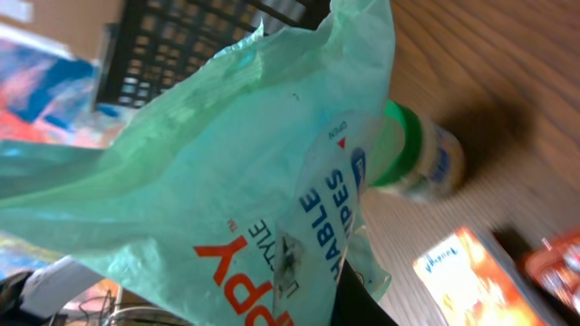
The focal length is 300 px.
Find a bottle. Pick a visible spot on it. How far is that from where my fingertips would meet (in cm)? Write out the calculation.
Where the fingertips would meet: at (286, 269), depth: about 9.5 cm
Bottle: at (421, 177), depth: about 20.3 cm
Forward = object depth - fingertip depth = 20.3 - 9.5 = 10.8 cm
Right of the fingertips: about 9.3 cm
Down from the fingertips: about -2.4 cm
Distance = sqrt(forward^2 + right^2 + down^2) = sqrt(10.8^2 + 9.3^2 + (-2.4)^2) = 14.5 cm
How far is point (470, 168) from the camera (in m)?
0.227
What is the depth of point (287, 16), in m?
0.447
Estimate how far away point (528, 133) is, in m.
0.200
